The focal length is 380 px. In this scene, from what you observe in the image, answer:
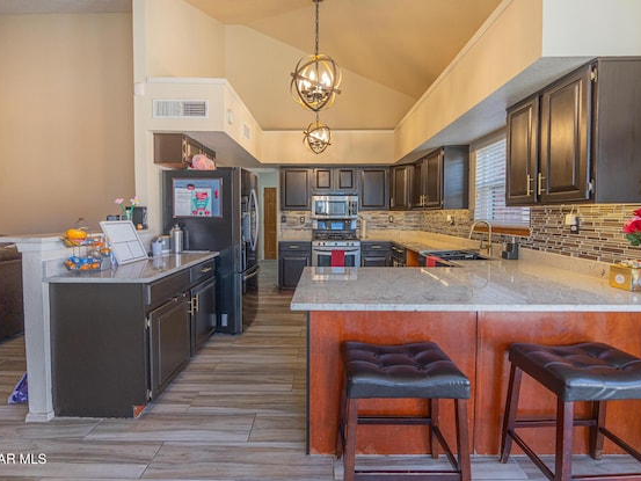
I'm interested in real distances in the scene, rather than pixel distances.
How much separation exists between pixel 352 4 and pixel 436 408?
12.9ft

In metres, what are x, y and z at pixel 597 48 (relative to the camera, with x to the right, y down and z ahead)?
(1.40, -0.97, 1.83)

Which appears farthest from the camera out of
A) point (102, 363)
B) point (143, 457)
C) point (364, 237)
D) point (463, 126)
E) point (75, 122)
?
point (364, 237)

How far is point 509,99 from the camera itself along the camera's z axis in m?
2.52

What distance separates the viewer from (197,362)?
10.5 feet

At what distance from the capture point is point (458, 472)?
1.45 meters

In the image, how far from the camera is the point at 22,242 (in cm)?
232

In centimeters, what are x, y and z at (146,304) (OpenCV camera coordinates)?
(-106, 39, 236)

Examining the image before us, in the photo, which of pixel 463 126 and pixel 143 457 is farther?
pixel 463 126

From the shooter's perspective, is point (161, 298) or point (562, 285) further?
point (161, 298)

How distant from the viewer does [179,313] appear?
2861 mm

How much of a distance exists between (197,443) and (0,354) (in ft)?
8.38

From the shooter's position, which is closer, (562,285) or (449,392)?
(449,392)

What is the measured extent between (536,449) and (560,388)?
0.75 meters

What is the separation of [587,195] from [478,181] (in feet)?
7.53

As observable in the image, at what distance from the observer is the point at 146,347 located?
7.74 feet

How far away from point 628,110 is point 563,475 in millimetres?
1746

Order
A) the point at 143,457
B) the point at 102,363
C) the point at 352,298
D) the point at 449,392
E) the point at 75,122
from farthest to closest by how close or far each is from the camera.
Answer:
the point at 75,122 → the point at 102,363 → the point at 143,457 → the point at 352,298 → the point at 449,392

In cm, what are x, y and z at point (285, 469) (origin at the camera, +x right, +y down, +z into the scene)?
(-17, 112, 184)

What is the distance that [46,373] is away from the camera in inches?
92.2

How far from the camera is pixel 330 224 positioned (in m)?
6.13

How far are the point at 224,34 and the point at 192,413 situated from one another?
17.2 ft

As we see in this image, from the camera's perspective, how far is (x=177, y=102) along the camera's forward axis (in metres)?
3.54
